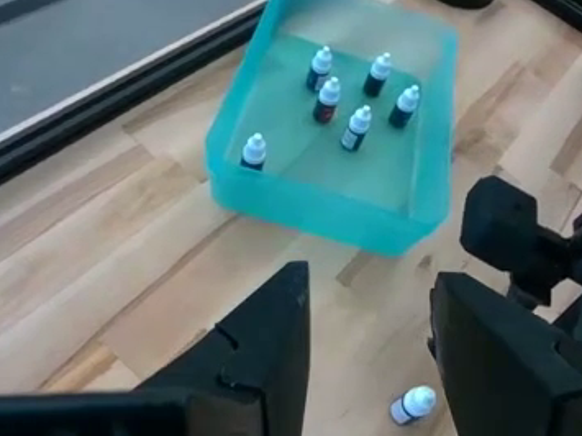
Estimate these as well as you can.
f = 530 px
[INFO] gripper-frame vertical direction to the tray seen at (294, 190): down
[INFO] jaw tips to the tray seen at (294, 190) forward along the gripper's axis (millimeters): 247
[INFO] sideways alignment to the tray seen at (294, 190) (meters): left 0.035
